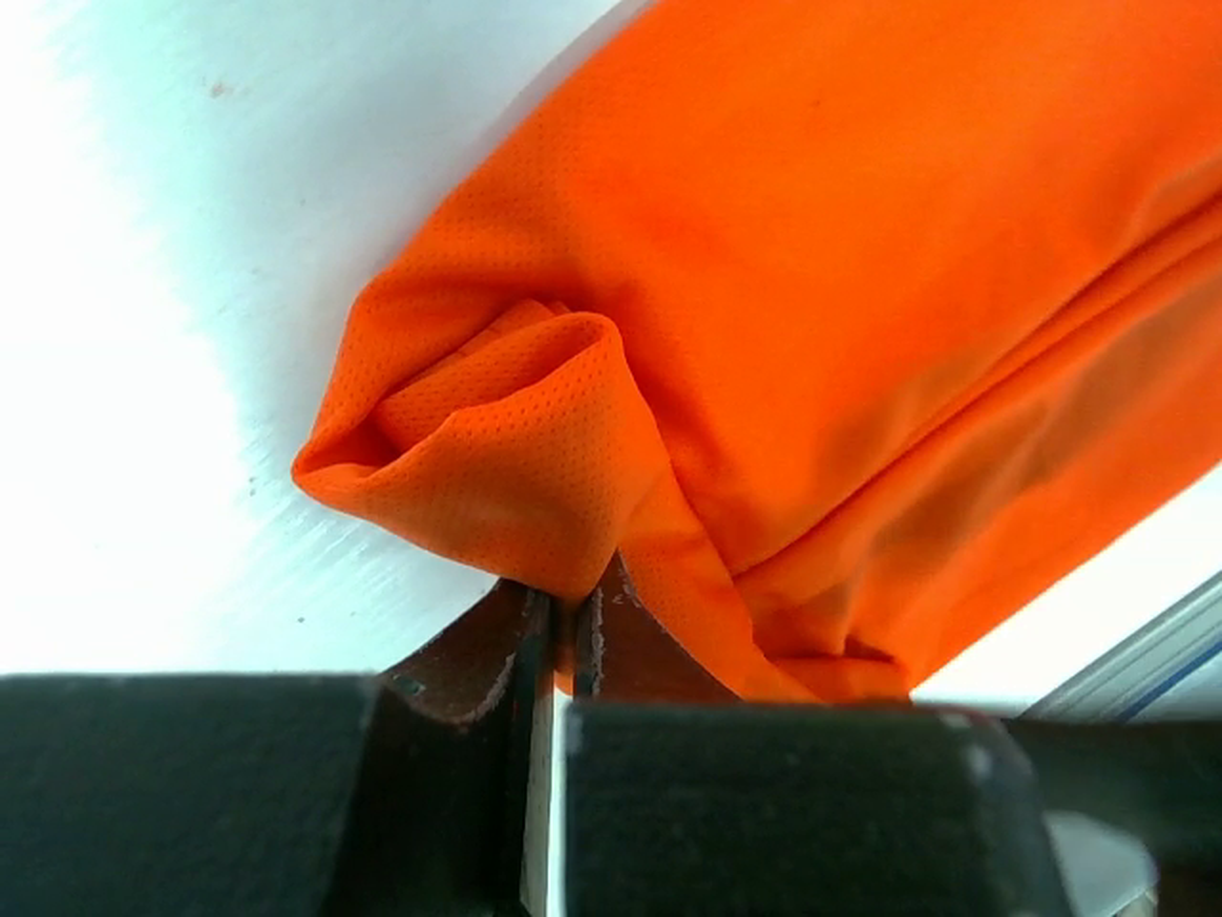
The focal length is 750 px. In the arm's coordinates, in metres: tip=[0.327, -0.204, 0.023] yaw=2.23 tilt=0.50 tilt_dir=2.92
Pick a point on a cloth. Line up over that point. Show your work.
Cloth: pixel (821, 314)
Where the gripper would land: (559, 519)
Offset right in the image ≈ 0.057 m
Offset up in the image ≈ 0.039 m
Image right, in the arm's axes = (cos(yaw), sin(yaw)) = (cos(2.23), sin(2.23)) = (-0.612, 0.790)
Image up, in the arm's axes = (-sin(yaw), cos(yaw)) = (-0.790, -0.612)
Move = offset right × image right + offset up × image up = 0.057 × (-0.612, 0.790) + 0.039 × (-0.790, -0.612) = (-0.066, 0.021) m
New position = tip + move = (0.327, -0.204) + (-0.066, 0.021) = (0.261, -0.183) m
Distance to move = √((-0.066)² + 0.021²) = 0.069 m
Lined up before the move (within 0.02 m)? 0.069 ≥ 0.02, so no
